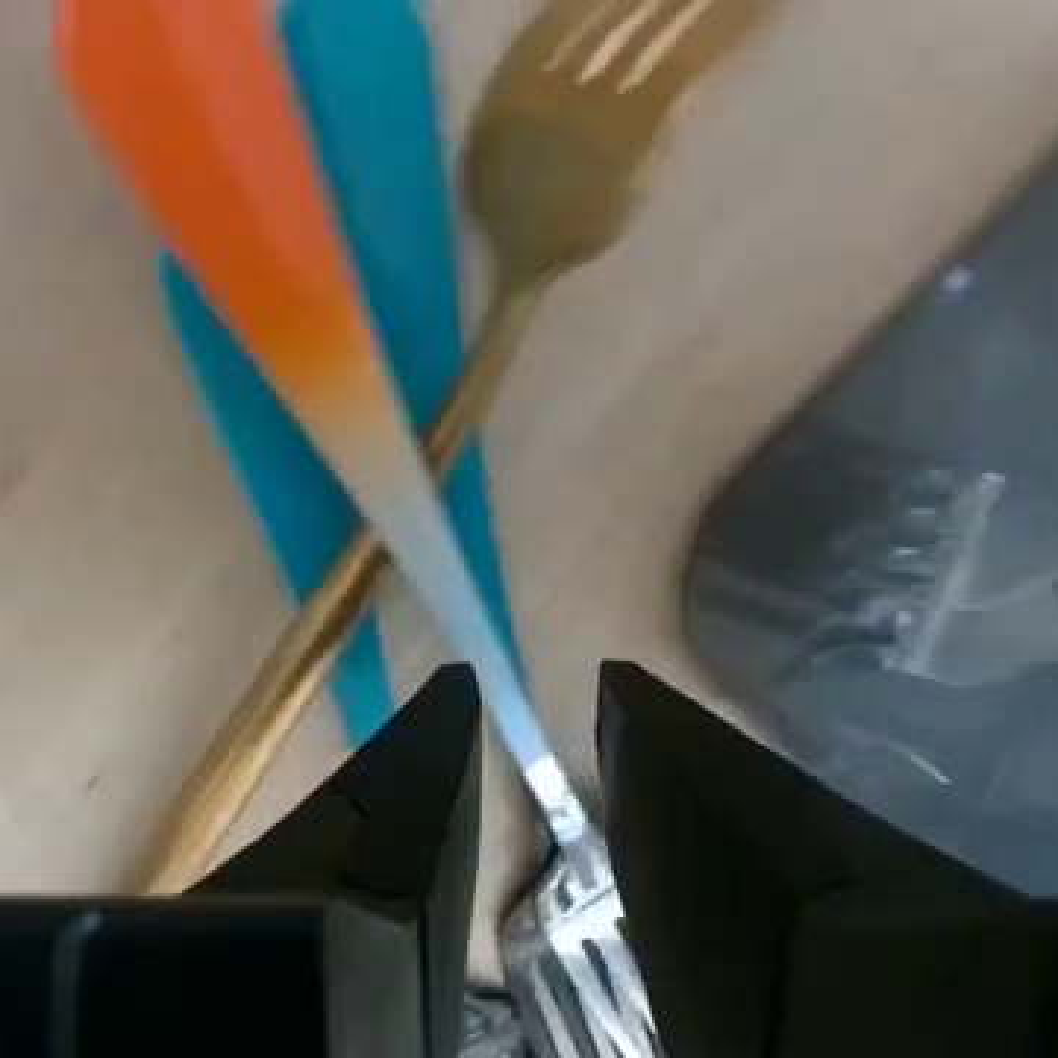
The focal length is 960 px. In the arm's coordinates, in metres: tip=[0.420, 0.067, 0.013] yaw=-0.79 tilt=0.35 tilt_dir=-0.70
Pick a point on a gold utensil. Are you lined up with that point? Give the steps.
Gold utensil: pixel (598, 69)
Going straight down, the gripper lands at: (493, 636)
Offset right in the image ≈ 0.012 m
Offset up in the image ≈ 0.067 m
Image right, in the arm's axes = (cos(yaw), sin(yaw)) = (cos(-0.79), sin(-0.79)) = (0.704, -0.710)
Image up, in the arm's axes = (-sin(yaw), cos(yaw)) = (0.710, 0.704)
Move = offset right × image right + offset up × image up = 0.012 × (0.704, -0.710) + 0.067 × (0.710, 0.704) = (0.056, 0.039) m
New position = tip + move = (0.420, 0.067) + (0.056, 0.039) = (0.476, 0.106) m
Length of the move = √(0.056² + 0.039²) = 0.068 m
Lined up (within 0.02 m)? 0.068 ≥ 0.02, so no
